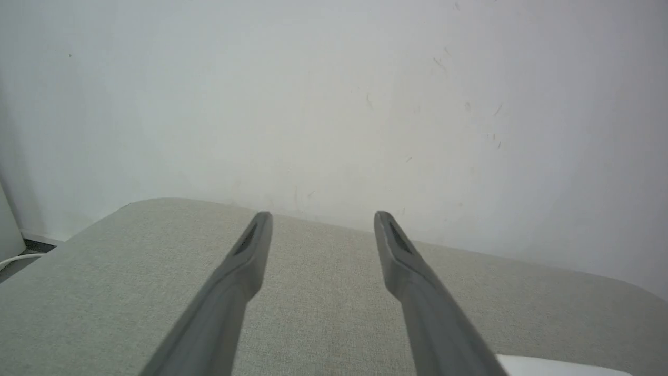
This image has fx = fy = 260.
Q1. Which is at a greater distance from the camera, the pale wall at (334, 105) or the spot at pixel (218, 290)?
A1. pale wall at (334, 105)

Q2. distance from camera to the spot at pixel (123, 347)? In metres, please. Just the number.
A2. 0.223

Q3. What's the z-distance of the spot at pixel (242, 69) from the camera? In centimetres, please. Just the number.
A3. 51.4

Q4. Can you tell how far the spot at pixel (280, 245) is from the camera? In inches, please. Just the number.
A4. 15.7

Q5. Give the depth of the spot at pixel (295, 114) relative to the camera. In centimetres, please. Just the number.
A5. 54.9

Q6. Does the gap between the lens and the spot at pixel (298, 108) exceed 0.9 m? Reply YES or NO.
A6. NO

